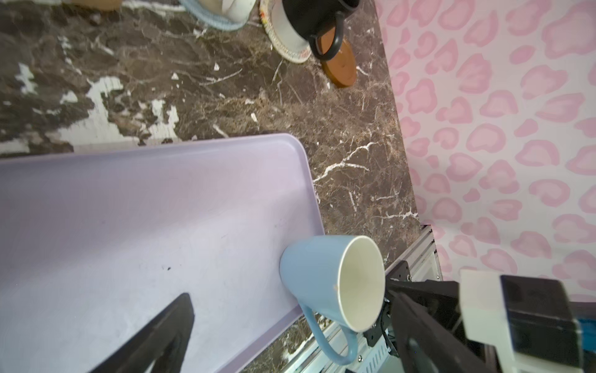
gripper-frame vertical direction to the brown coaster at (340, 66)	up
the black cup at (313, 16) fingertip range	12 inches
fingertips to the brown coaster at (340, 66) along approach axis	16 inches
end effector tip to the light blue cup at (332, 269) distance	4 inches
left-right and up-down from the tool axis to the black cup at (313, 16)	1 inch right, 6 inches up
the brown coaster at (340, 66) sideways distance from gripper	4 inches right
